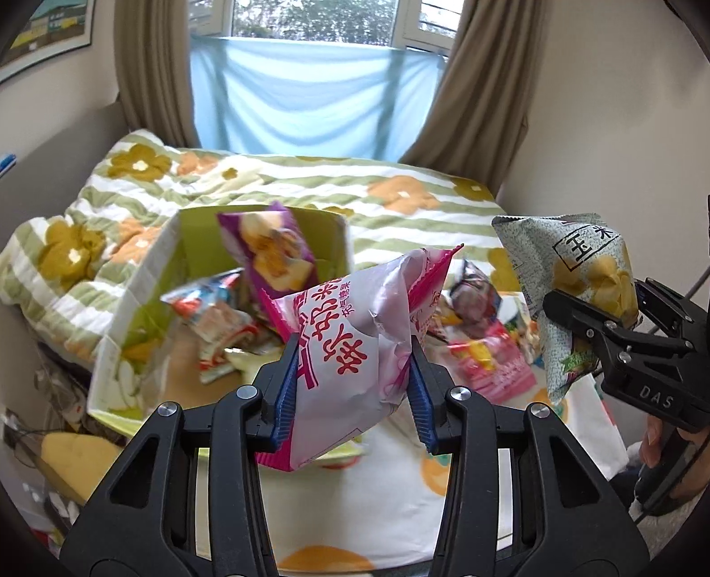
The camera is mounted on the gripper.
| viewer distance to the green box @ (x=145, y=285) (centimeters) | 25.2 |
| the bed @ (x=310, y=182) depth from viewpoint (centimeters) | 99.6 |
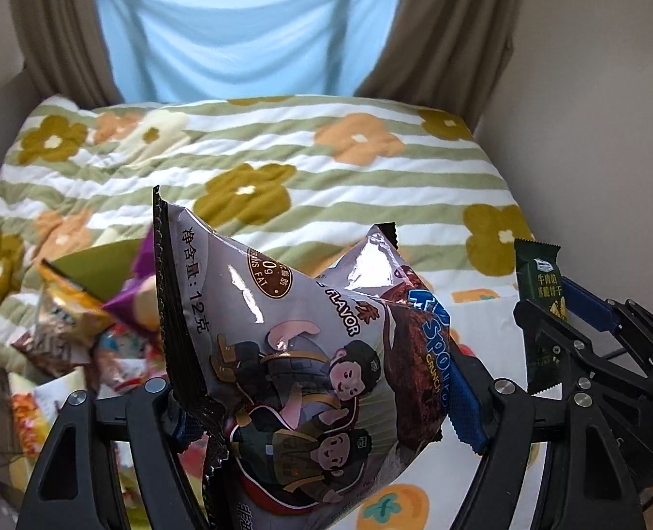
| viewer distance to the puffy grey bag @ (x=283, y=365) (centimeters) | 7.0 |
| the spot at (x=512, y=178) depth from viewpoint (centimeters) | 92.0 |
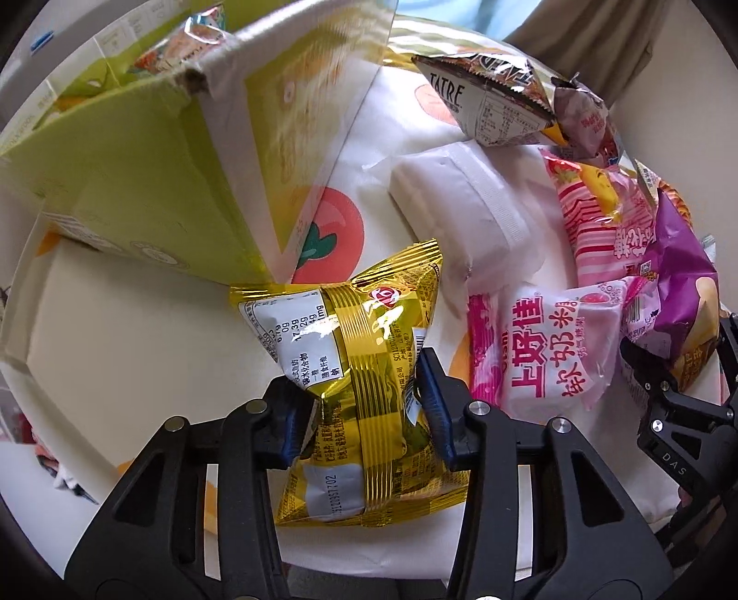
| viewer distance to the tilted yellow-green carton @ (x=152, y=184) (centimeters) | 5.4 |
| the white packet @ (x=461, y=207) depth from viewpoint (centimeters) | 12.9 |
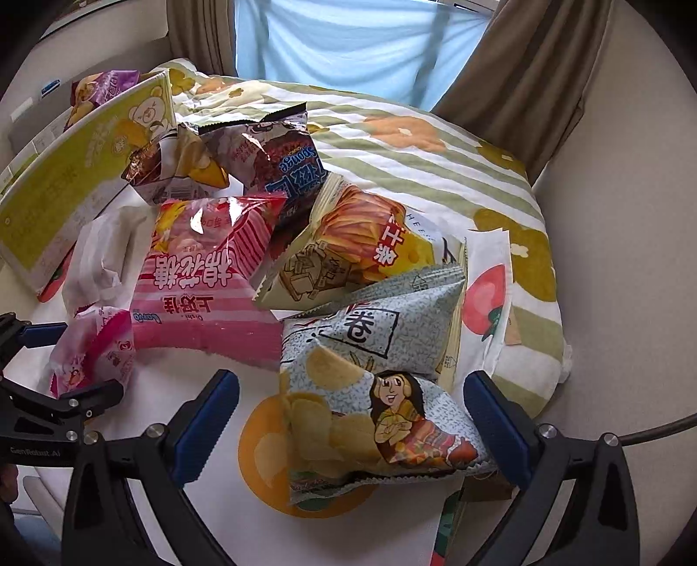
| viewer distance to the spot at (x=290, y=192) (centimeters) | 18.6 |
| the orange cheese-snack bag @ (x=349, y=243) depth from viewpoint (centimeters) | 12.6 |
